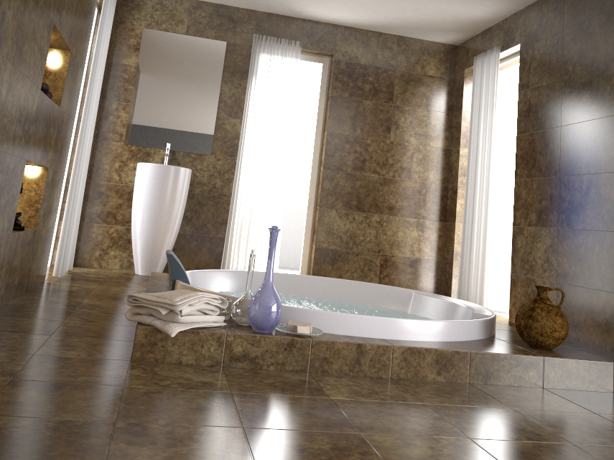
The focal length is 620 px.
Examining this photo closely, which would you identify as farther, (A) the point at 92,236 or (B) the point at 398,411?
(A) the point at 92,236

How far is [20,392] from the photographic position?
1.90 m

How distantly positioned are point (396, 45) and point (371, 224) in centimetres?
177

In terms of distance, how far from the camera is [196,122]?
18.2 ft

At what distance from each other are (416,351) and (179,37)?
3.95 metres

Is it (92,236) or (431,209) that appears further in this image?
(431,209)

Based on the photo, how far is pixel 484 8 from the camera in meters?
4.98

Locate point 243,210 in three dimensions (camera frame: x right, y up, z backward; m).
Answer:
(-0.57, 0.18, -5.64)

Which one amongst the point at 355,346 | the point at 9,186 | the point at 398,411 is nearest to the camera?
the point at 398,411

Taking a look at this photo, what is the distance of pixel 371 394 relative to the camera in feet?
7.70

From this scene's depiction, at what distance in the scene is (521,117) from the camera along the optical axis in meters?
4.87

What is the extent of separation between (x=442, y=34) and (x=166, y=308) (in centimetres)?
440

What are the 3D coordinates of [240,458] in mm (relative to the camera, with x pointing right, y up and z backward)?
(-158, -526, -1612)

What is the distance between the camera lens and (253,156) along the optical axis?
5.64m

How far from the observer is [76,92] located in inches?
161

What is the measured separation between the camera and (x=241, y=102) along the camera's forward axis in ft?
18.5

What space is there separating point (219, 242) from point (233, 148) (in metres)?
0.85

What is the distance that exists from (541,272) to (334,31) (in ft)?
9.47

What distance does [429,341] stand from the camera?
2.83 metres

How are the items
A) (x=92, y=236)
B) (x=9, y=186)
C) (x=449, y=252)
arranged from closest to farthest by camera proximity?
(x=9, y=186) → (x=92, y=236) → (x=449, y=252)

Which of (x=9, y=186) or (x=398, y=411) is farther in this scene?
(x=9, y=186)

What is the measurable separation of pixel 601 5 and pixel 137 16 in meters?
3.85

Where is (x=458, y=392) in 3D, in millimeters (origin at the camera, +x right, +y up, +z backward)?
(569, -595, -2519)
